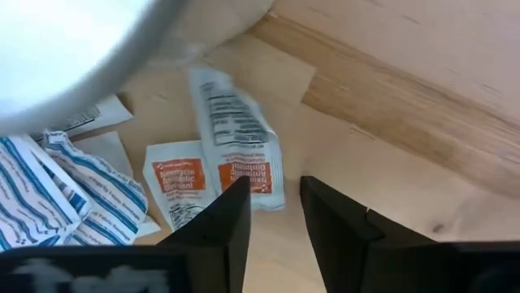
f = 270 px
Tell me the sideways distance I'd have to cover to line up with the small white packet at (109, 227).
Looks like 0.074 m left.
